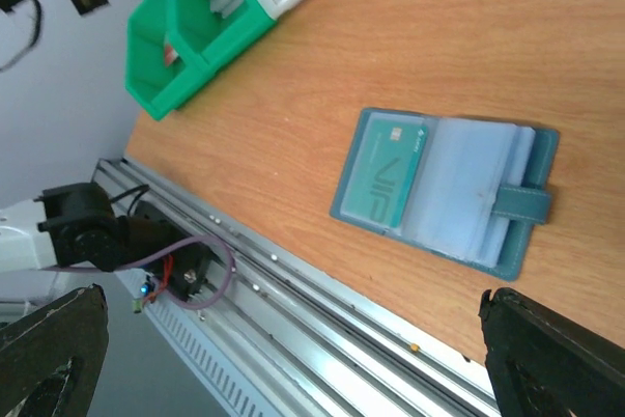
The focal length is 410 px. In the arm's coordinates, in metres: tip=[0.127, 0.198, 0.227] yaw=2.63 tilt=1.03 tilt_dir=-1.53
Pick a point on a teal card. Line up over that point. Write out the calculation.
Teal card: at (377, 193)
Where the gripper would land: (528, 316)
Offset right in the picture ≈ -0.094 m
Offset up in the picture ≈ 0.095 m
Picture right, in the arm's axes = (cos(yaw), sin(yaw)) = (cos(2.63), sin(2.63)) = (-0.872, 0.490)
Picture up, in the arm's axes = (-sin(yaw), cos(yaw)) = (-0.490, -0.872)
Move = offset right × picture right + offset up × picture up = -0.094 × (-0.872, 0.490) + 0.095 × (-0.490, -0.872) = (0.035, -0.129) m
New position = tip + move = (0.127, 0.198) + (0.035, -0.129) = (0.162, 0.069) m
Distance to move = √(0.035² + (-0.129)²) = 0.134 m
Lined up already (within 0.02 m)? 0.134 ≥ 0.02, so no
